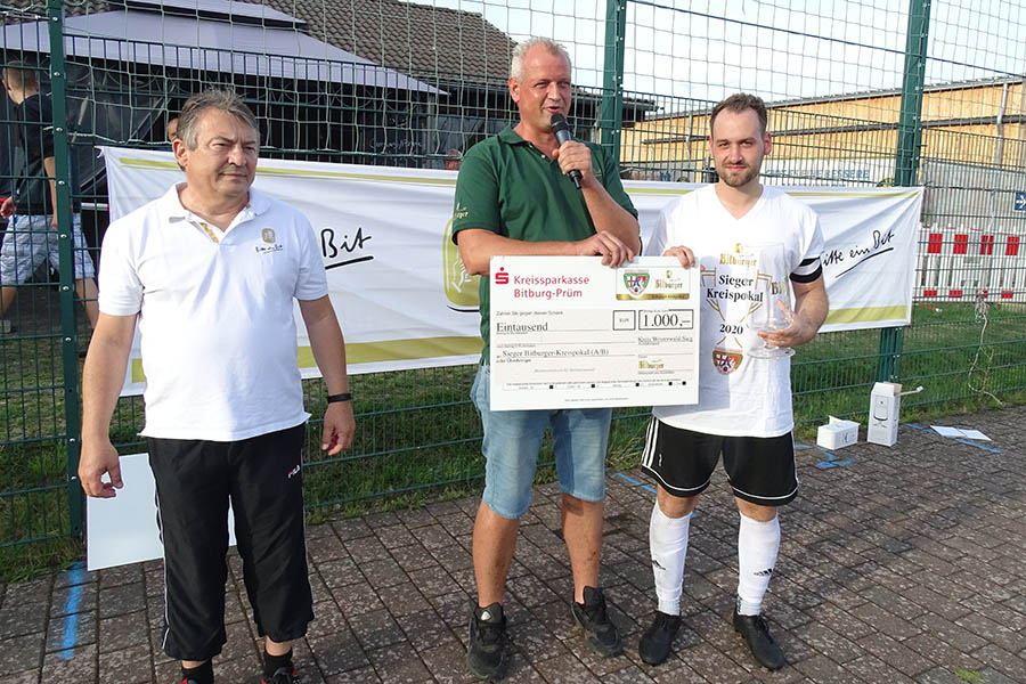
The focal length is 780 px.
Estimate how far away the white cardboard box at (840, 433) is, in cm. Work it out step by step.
Opposite edges: (817, 434), (858, 434)
Actual size ~ 30.7 cm
Size in pixels = 858 - 817 = 41 px
Distance = focal length * actual size / size in pixels = 780 * 30.7 / 41 = 584.0 cm
